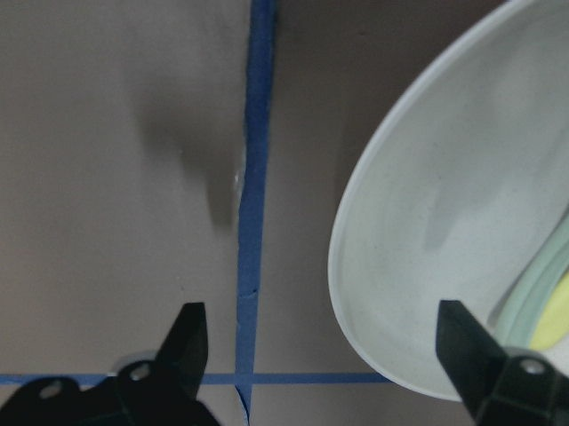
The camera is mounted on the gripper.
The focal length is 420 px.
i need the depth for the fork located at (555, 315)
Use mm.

192 mm

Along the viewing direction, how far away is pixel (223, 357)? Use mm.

215 mm

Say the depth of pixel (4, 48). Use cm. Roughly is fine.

13 cm

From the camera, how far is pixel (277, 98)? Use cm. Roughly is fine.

14 cm

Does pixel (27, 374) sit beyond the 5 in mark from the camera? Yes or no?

yes

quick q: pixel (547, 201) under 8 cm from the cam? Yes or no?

no

